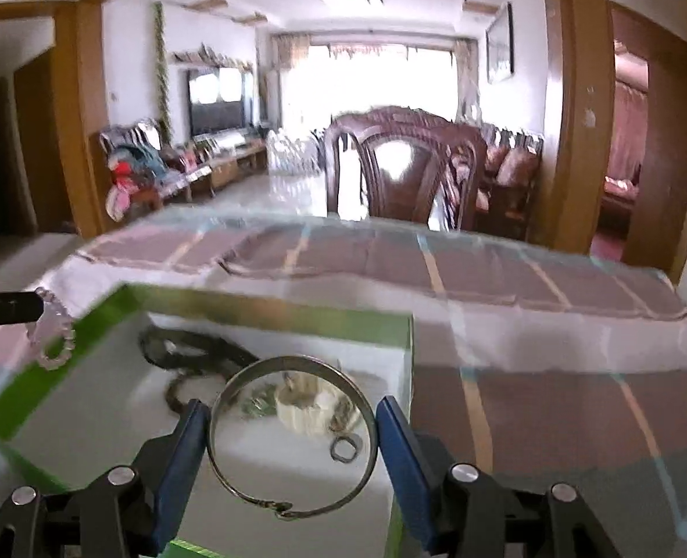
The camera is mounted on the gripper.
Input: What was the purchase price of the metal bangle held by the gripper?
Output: The photo cannot show that.
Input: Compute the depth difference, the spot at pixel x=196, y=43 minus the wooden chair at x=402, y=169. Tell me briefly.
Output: 2550mm more distance.
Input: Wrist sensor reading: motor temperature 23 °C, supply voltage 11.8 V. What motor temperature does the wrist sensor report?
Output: The wrist sensor reports a motor temperature of 23 °C.
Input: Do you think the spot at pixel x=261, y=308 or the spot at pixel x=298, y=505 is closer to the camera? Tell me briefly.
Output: Going with the spot at pixel x=298, y=505.
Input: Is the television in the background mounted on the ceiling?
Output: No, it is not.
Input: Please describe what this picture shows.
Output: A gripper holds a thin metal bangle above a green-edged box containing bracelets and other small items on a cloth-covered table, with a living room and carved wooden furniture in the background.
